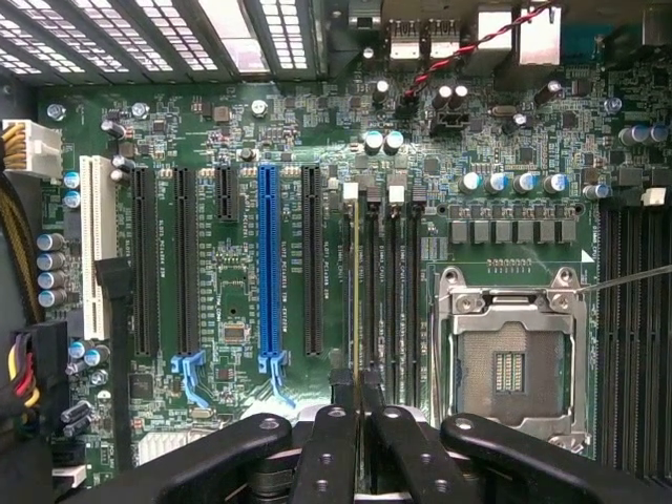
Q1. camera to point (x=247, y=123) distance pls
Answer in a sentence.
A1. From the lens, point (x=247, y=123) is about 20.2 centimeters away.

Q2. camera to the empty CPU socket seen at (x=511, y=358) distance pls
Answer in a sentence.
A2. From the lens, the empty CPU socket seen at (x=511, y=358) is about 20.2 centimeters away.

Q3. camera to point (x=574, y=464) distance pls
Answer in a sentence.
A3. From the lens, point (x=574, y=464) is about 8.4 centimeters away.

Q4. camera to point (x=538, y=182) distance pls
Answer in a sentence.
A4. From the lens, point (x=538, y=182) is about 20.0 centimeters away.

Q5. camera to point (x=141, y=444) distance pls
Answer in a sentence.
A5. From the lens, point (x=141, y=444) is about 19.9 centimeters away.

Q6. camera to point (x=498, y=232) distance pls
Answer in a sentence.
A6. From the lens, point (x=498, y=232) is about 19.6 centimeters away.

